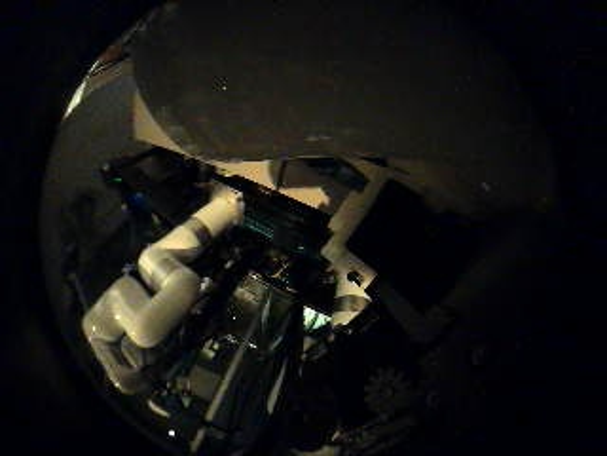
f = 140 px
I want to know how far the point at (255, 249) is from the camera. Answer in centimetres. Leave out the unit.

54.1

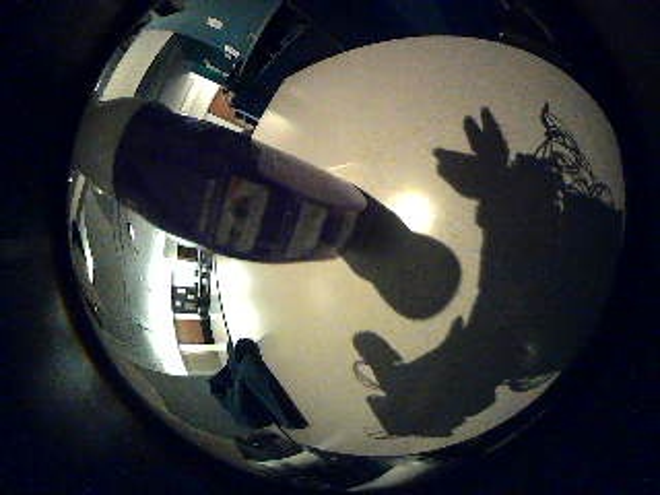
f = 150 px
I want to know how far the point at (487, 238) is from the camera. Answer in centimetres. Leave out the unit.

6.3

